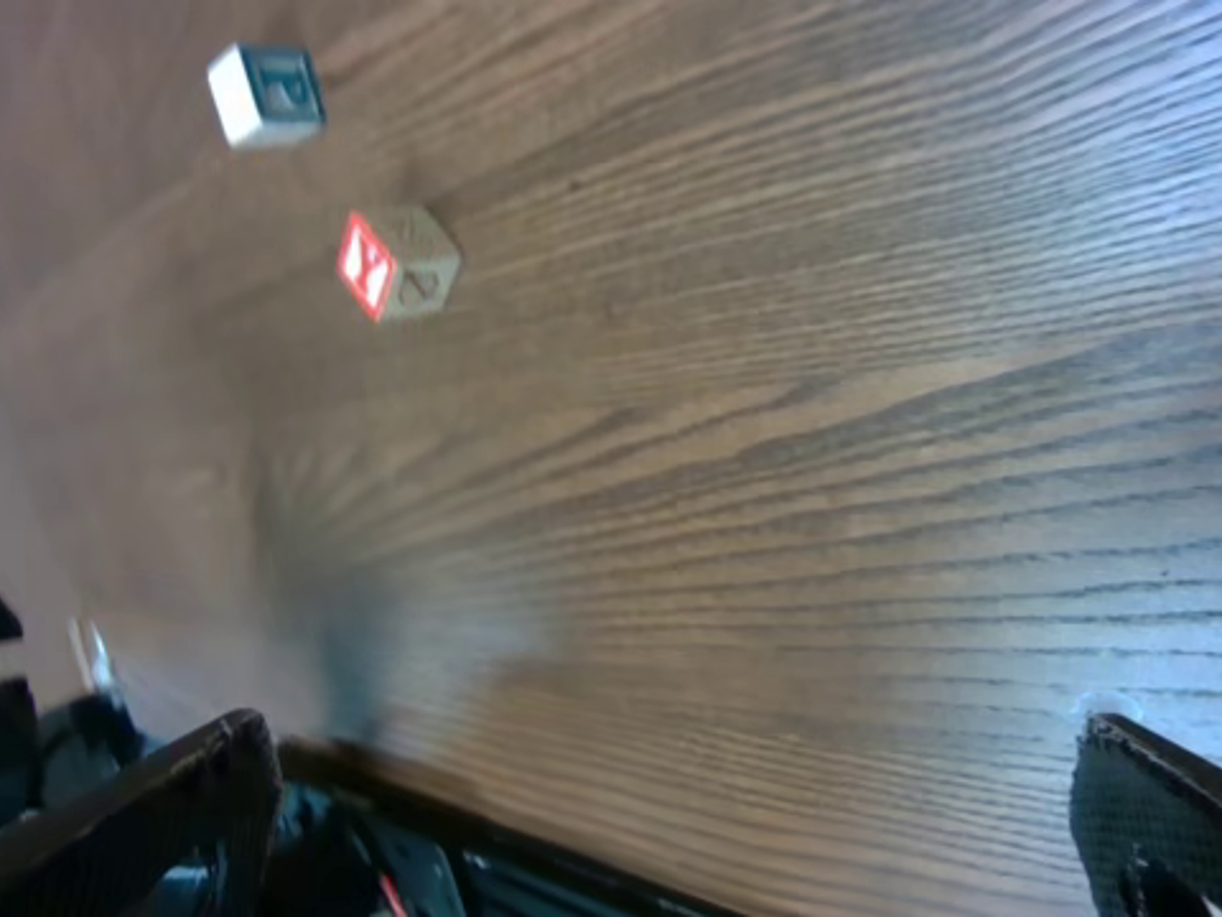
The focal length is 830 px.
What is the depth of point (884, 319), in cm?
21.7
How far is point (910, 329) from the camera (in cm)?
21.3
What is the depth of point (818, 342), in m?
0.231
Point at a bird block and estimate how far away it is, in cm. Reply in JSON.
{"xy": [398, 250], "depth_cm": 29.9}
